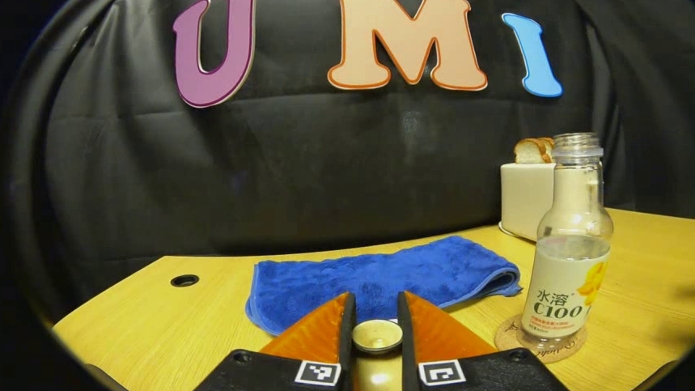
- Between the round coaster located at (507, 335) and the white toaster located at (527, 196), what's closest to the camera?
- The round coaster
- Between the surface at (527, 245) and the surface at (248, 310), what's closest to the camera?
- The surface at (248, 310)
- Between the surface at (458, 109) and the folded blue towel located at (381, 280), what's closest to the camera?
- The folded blue towel located at (381, 280)
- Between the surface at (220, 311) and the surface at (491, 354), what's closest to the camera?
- The surface at (491, 354)
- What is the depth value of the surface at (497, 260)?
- 26.2 centimetres
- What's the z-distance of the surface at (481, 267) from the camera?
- 25.9 centimetres
